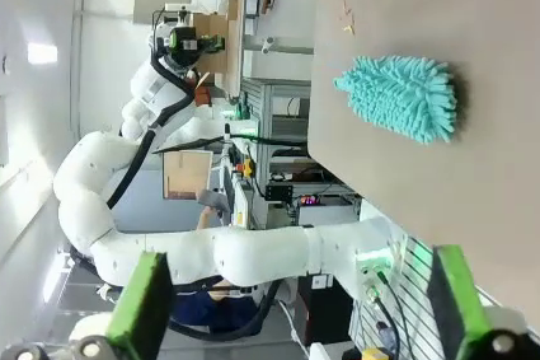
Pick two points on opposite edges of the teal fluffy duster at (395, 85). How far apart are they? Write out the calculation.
Real span ~ 11.1 cm
Opposite edges: (395, 56), (395, 131)
Span in pixels = 131 - 56 = 75 px
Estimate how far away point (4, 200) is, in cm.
344.0
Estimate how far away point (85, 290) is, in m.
4.883
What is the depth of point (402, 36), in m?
0.695
